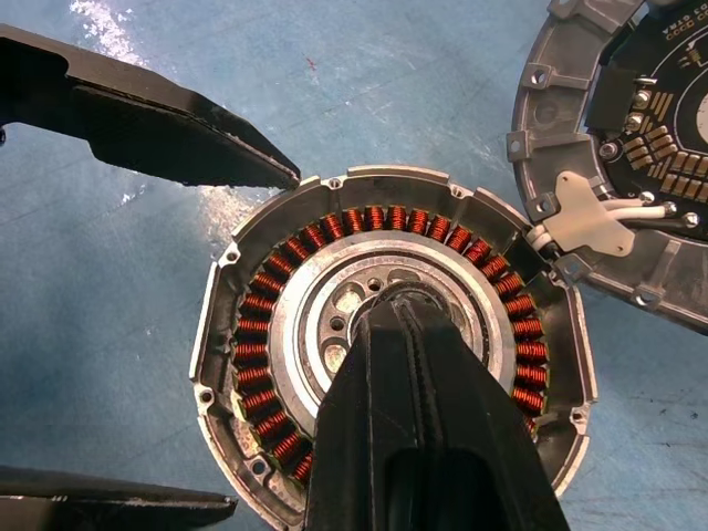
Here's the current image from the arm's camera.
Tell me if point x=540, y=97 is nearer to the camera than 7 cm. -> nope
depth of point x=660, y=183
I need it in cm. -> The distance between the lens and point x=660, y=183 is 10.0 cm.
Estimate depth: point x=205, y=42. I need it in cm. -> In this image, the depth of point x=205, y=42 is roughly 19.3 cm.
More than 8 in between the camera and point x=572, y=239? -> nope
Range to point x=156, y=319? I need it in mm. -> From the viewpoint of this photo, point x=156, y=319 is 141 mm away.
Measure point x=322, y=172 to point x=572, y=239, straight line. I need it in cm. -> A string stretched from point x=322, y=172 to point x=572, y=239 would measure 9.2 cm.
